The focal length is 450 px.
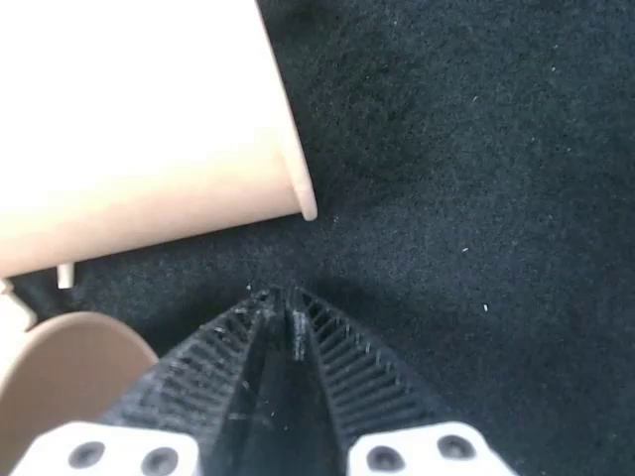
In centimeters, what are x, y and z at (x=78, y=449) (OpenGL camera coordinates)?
(-3.9, -3.7, -7.6)

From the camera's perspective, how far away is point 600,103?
0.150 m

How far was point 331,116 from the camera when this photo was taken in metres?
0.152

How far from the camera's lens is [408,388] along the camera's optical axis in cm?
9.3

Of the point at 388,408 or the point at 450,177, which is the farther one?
the point at 450,177

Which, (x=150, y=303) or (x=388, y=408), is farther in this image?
(x=150, y=303)

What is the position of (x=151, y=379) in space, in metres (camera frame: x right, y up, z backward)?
(-0.033, -0.030, -0.093)

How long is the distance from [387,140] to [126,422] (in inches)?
4.41

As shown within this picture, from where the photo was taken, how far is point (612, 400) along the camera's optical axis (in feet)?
0.479

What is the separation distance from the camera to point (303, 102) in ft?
0.502

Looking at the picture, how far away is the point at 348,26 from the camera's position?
0.153 m

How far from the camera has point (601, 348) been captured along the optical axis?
0.147m

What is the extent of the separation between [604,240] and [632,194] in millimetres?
18

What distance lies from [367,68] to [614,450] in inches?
5.89

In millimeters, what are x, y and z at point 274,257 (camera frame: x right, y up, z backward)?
(-13, -9, -154)

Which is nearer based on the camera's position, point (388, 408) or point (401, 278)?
point (388, 408)

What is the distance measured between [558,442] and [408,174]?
0.100 meters

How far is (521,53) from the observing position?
15.1 centimetres

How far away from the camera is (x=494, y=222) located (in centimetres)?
15.0

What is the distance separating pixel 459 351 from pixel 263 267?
0.071 metres

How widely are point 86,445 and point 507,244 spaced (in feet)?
0.426
